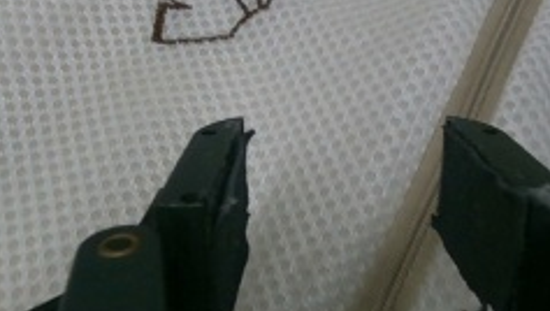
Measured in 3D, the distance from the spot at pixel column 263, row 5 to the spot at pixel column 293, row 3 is 1 centimetre.
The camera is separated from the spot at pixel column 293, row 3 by 17 centimetres.
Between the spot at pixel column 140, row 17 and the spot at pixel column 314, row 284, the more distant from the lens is the spot at pixel column 140, row 17.
